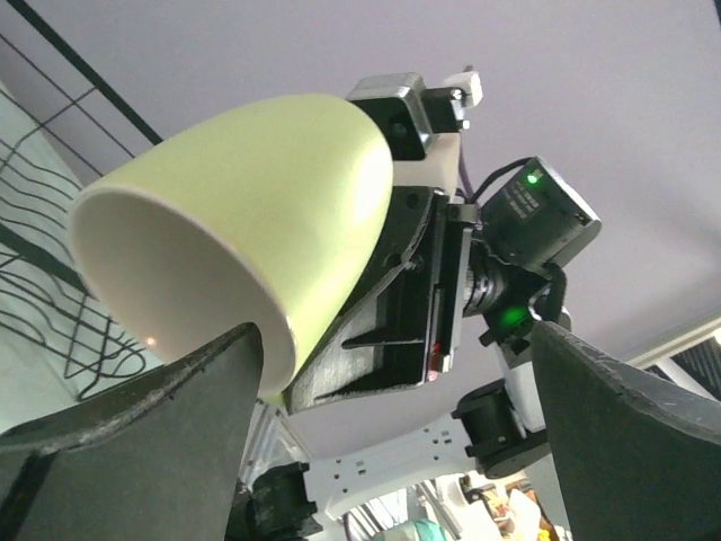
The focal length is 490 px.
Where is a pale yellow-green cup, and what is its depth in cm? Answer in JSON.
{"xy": [227, 230], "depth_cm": 11.6}
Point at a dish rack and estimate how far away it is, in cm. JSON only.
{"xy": [14, 151], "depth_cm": 60.5}
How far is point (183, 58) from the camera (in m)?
0.687
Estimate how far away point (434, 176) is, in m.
0.259
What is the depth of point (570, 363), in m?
0.112
